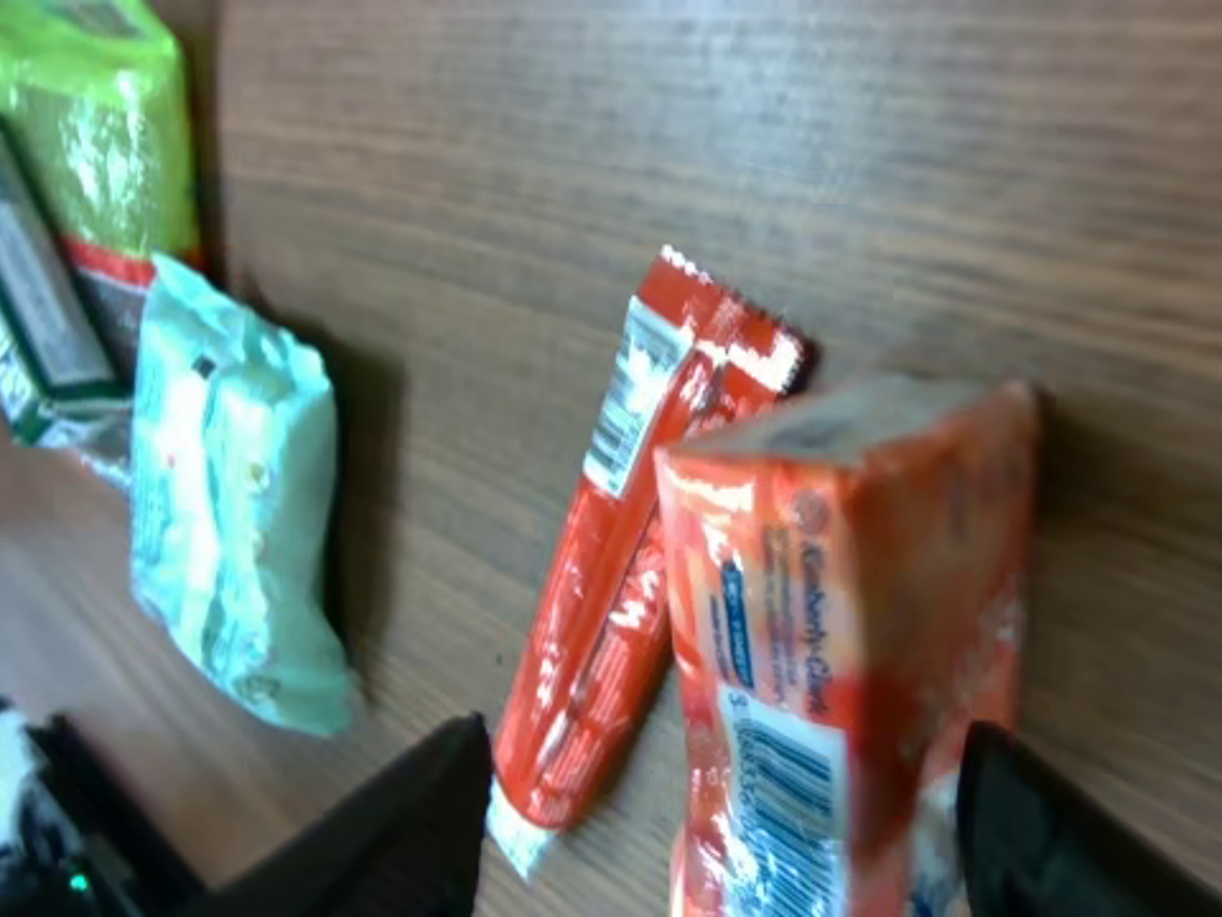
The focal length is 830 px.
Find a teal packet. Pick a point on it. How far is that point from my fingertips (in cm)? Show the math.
Where the fingertips would meet: at (721, 759), depth: about 9.5 cm
Teal packet: at (235, 393), depth: about 19.8 cm
Ahead = object depth - fingertip depth = 19.8 - 9.5 = 10.3 cm
Right of the fingertips: about -11.7 cm
Down from the fingertips: about -5.0 cm
Total distance = sqrt(ahead^2 + right^2 + down^2) = sqrt(10.3^2 + (-11.7)^2 + (-5.0)^2) = 16.4 cm
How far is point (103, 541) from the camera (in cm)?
37.2
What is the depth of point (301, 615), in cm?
22.2
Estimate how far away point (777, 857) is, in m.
0.091
